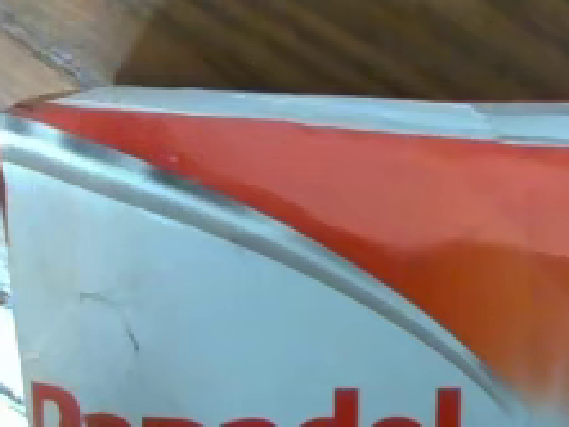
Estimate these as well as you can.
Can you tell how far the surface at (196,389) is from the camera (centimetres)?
7.3 cm.
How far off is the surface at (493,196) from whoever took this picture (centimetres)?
6.9 cm.
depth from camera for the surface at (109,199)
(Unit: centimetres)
7.0 cm.
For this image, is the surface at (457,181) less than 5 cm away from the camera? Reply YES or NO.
NO.
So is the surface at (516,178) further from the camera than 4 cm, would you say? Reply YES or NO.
YES.
